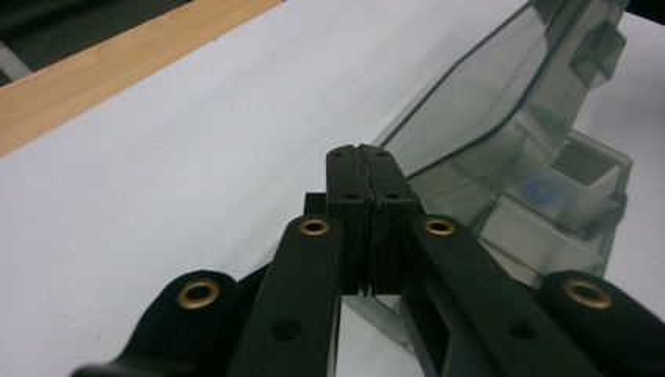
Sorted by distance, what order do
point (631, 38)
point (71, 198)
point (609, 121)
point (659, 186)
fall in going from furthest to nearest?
point (631, 38), point (609, 121), point (659, 186), point (71, 198)

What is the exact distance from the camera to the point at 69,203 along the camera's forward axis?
22.1 centimetres

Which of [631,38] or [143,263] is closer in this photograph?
[143,263]

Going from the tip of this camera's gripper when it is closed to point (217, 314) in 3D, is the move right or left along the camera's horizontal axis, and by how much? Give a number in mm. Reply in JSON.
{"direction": "left", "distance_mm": 29}

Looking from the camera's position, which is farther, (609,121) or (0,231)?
(609,121)

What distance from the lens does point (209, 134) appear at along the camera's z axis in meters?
0.265

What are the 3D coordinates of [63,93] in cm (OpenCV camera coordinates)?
(-23.8, -8.4, 29.8)

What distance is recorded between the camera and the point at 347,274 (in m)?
0.090

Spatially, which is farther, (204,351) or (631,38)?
(631,38)

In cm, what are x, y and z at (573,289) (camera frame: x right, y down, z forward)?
(4.4, 1.9, 6.2)

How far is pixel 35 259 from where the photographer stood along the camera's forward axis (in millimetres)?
199

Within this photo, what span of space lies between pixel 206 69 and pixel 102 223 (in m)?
0.161

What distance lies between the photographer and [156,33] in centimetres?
35.7

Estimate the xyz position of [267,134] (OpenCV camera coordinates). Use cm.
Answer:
(-5.2, -4.3, 27.1)

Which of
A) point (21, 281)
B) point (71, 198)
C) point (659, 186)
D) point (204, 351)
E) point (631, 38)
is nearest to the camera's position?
point (204, 351)

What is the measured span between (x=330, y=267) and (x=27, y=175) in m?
0.266

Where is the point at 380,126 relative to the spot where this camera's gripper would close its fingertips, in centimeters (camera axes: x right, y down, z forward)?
(3.1, -5.5, 17.7)

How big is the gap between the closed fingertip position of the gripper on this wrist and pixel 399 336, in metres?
0.117

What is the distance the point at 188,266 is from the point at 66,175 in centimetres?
11.5

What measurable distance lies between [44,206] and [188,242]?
9.8cm

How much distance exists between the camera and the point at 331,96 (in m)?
0.304

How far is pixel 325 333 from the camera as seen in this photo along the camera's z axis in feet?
0.168

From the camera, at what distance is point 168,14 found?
1.243 ft

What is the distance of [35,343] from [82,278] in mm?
36

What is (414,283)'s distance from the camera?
8.0cm

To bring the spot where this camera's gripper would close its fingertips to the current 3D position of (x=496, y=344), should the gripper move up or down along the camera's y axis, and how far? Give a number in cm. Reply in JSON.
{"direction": "down", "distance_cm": 2.1}

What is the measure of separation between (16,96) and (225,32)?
196 mm
